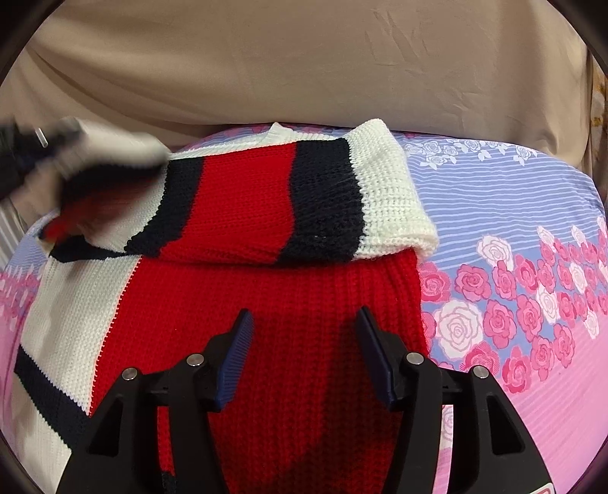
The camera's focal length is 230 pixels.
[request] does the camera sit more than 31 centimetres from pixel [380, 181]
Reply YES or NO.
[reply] NO
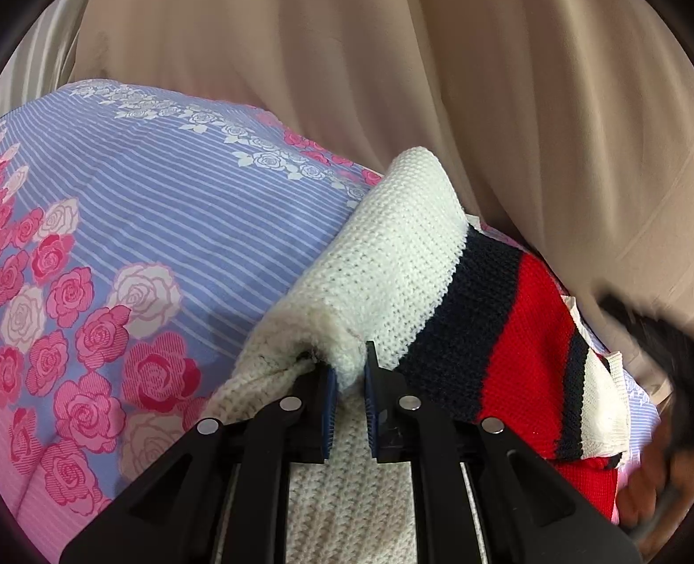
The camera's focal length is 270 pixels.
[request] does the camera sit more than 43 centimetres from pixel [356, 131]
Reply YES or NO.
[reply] NO
